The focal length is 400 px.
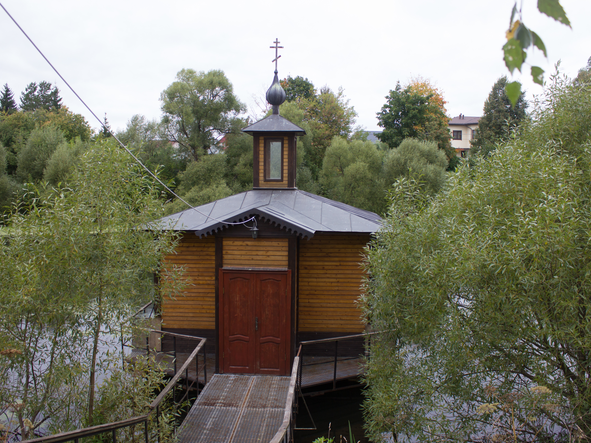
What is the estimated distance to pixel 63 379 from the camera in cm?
467

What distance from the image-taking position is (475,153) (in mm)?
27297

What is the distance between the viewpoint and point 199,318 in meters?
9.39

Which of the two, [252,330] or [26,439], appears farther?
[252,330]

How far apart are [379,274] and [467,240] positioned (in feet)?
5.41

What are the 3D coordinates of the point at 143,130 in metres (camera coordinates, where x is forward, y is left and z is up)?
(29.63, 11.07, 6.66)

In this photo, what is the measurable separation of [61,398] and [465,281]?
199 inches

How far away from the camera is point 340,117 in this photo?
3199 cm

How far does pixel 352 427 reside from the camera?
25.9ft

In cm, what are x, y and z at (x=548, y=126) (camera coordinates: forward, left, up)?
(574, -361, 135)

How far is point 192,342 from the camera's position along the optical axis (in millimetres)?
9338

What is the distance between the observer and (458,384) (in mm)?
5002

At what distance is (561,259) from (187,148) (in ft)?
89.8

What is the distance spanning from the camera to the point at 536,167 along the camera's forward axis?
473cm

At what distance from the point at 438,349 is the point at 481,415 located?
0.86 meters

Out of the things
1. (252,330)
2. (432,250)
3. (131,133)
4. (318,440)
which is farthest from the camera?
(131,133)

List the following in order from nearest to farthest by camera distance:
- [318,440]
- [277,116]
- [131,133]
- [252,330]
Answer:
[318,440]
[252,330]
[277,116]
[131,133]

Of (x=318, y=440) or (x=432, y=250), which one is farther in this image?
(x=432, y=250)

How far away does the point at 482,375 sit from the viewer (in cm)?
491

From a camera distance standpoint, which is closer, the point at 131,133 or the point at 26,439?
the point at 26,439

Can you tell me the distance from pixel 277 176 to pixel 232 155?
58.0ft

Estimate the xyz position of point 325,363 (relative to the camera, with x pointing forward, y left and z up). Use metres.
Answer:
(8.88, -0.65, -3.11)

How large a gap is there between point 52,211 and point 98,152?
0.92 meters
